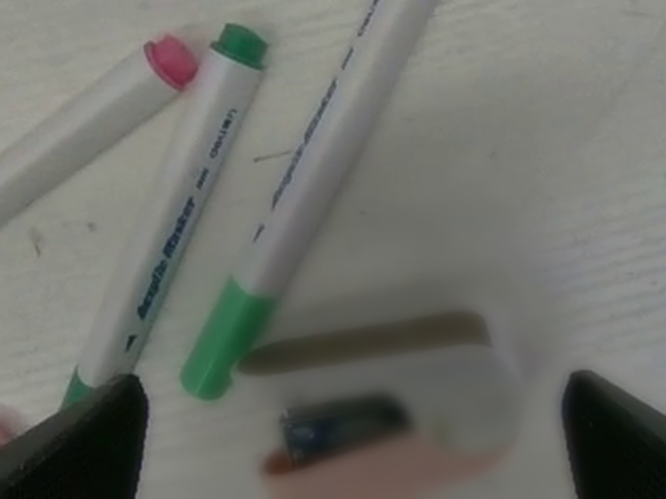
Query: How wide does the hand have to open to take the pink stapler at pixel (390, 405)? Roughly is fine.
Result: ~56 mm.
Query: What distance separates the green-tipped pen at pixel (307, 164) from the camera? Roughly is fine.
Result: ~191 mm.
